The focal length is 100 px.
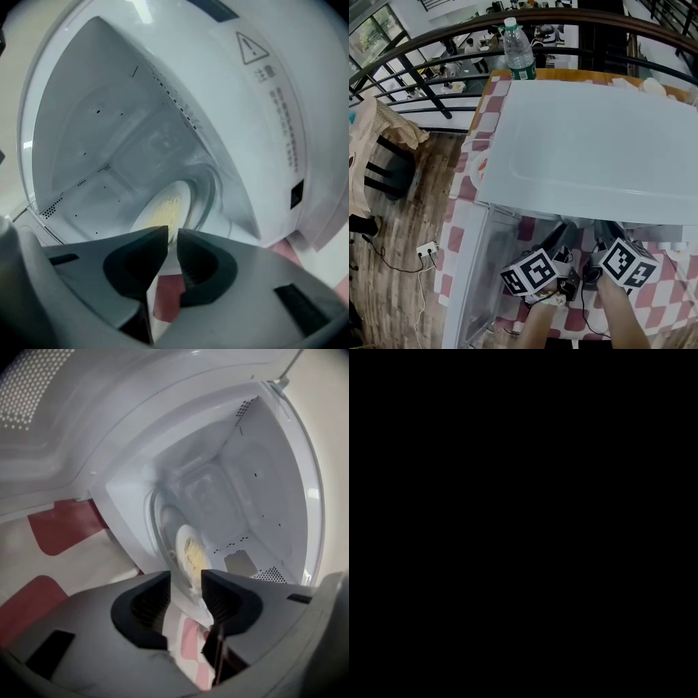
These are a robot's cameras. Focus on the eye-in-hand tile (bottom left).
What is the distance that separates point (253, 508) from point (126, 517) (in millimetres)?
297

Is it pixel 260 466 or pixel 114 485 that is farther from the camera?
pixel 260 466

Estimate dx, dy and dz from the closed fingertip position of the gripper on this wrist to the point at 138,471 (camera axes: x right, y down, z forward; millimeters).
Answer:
(-58, -114, 4)

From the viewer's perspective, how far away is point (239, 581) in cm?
6.0

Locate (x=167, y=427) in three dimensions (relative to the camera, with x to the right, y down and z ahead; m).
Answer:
(-0.007, -0.076, 0.064)

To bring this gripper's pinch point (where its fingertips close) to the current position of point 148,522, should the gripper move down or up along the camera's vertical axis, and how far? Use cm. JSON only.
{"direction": "up", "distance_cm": 5.1}

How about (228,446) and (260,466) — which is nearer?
(260,466)

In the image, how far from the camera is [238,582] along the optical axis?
0.060m

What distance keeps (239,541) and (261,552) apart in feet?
0.318

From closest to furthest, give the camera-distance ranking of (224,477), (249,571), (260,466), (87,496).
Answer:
(87,496) → (260,466) → (249,571) → (224,477)

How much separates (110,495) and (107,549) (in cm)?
6.2

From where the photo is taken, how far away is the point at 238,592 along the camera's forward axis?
0.163 feet

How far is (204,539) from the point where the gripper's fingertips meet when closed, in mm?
273

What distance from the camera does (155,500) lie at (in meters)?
0.161

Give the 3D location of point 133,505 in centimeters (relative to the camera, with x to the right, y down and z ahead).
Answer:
(-4.9, -2.1, 11.8)

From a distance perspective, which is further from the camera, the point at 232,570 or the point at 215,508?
the point at 215,508

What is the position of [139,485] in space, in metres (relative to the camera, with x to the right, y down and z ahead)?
(-0.052, -0.055, 0.142)

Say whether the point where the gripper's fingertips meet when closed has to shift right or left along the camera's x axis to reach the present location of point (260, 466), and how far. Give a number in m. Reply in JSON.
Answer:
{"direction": "right", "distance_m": 0.127}

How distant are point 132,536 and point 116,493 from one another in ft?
0.161

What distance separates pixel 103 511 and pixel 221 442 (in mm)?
224

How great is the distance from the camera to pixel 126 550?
0.358 feet

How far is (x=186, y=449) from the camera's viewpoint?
17.4cm

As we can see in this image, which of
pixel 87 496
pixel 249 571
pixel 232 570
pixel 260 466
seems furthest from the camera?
pixel 232 570

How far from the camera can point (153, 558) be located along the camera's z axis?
0.366ft

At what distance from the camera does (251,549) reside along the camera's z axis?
9.77 inches

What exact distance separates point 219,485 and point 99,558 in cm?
33.4

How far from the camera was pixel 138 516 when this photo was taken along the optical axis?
0.393ft
